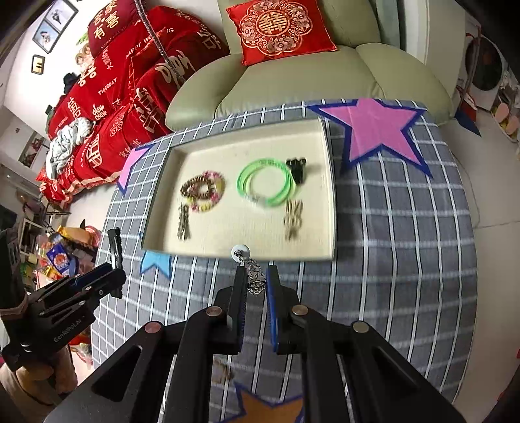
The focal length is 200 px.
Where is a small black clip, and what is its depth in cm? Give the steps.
Pixel: (296, 168)
Edge pixels: (296, 157), (296, 184)
Size in the image = 184 - 157 = 27 px
Physical size ≈ 3.7 cm
Depth = focal length · physical size / size in the image = 200 · 3.7 / 27 = 27.4 cm
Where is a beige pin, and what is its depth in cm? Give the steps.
Pixel: (292, 218)
Edge pixels: (291, 239), (293, 200)
Size in the image = √((293 - 291)² + (239 - 200)²) = 39 px
Physical size ≈ 5.3 cm
Depth = focal length · physical size / size in the image = 200 · 5.3 / 39 = 27.2 cm
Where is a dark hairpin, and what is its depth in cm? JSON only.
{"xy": [183, 223], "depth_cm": 31.4}
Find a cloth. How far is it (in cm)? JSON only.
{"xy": [406, 247], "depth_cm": 19.6}
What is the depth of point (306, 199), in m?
0.261
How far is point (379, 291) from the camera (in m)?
0.192
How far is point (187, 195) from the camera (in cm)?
32.5
